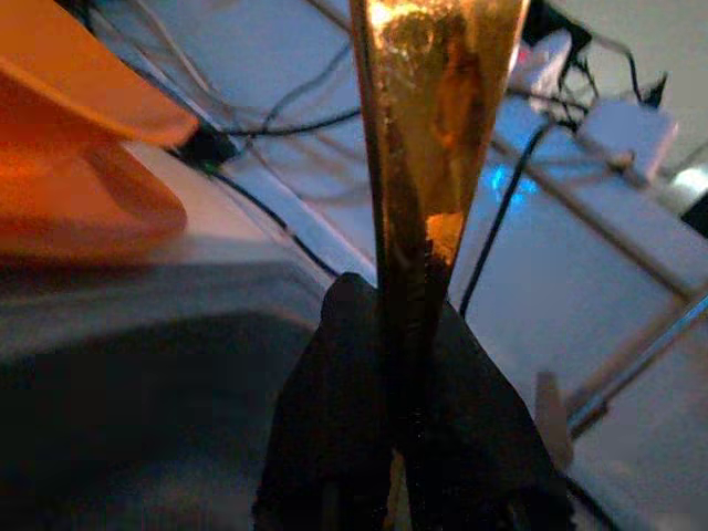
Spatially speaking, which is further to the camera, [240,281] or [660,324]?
[660,324]

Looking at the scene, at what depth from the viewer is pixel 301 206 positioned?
17.61 inches

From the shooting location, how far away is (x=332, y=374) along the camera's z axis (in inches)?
2.48

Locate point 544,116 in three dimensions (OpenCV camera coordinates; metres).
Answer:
(0.163, -0.122, 0.371)

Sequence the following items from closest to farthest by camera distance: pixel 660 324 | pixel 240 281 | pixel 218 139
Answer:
pixel 240 281 < pixel 660 324 < pixel 218 139

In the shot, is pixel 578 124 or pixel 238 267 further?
pixel 578 124

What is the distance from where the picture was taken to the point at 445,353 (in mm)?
67

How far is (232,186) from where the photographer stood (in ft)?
1.368

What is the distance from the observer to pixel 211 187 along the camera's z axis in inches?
15.85

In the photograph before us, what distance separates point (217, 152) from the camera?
43.0 cm

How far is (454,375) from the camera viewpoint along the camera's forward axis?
64 mm

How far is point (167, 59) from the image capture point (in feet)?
1.613

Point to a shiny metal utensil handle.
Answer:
[437, 166]

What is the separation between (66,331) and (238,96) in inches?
15.01

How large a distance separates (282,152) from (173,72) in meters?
0.162

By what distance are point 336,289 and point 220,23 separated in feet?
1.622

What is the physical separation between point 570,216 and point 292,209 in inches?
10.13

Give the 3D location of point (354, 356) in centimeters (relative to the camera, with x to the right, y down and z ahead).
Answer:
(0.0, 1.4, 6.6)
